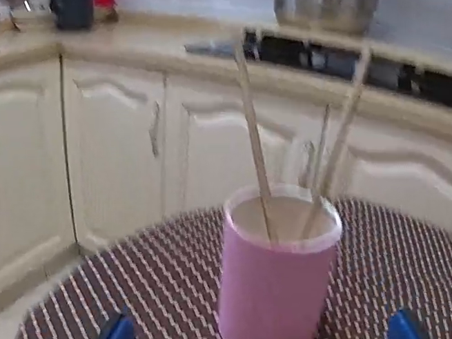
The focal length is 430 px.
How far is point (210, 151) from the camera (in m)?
1.000
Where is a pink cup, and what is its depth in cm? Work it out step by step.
Location: (272, 286)
Opposite edges: (220, 270), (332, 276)
Span in pixels = sqrt((332 - 220)**2 + (276 - 270)**2) = 112 px
Physical span ~ 7.8 cm
Depth = focal length * physical span / span in pixels = 430 * 7.8 / 112 = 29.9 cm
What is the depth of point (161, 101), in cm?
100.4
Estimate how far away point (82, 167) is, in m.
1.241
